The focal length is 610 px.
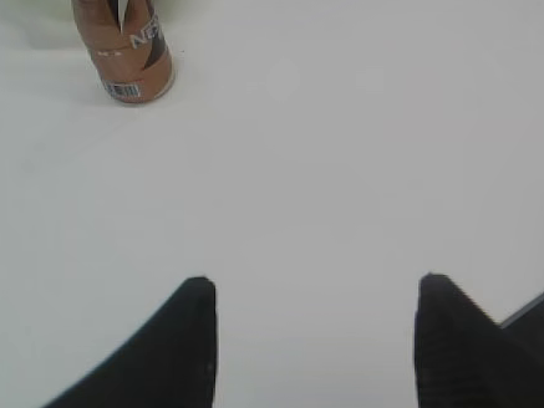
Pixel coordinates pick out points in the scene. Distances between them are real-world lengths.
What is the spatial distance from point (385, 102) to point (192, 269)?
0.643 ft

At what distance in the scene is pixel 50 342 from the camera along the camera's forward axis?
39.3cm

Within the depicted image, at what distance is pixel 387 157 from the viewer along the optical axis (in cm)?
44.2

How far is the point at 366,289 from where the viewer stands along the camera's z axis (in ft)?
1.266

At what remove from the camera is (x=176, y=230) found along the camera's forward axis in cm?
42.7

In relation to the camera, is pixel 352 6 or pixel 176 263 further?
pixel 352 6

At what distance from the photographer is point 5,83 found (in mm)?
530

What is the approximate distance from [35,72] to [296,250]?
0.957 feet

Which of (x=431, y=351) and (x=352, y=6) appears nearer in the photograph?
(x=431, y=351)

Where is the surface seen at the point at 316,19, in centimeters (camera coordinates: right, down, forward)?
(4.0, -16.5, 53.5)

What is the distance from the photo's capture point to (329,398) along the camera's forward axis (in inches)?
13.87

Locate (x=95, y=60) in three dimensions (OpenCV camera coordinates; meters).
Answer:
(-0.131, -0.107, 0.458)

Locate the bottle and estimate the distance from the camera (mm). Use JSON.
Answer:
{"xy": [118, 19], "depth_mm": 423}

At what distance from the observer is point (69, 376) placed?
0.379 metres

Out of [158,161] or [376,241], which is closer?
[376,241]

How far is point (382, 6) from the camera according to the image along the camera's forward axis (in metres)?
0.536

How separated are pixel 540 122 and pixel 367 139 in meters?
0.129

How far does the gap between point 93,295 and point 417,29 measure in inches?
13.20
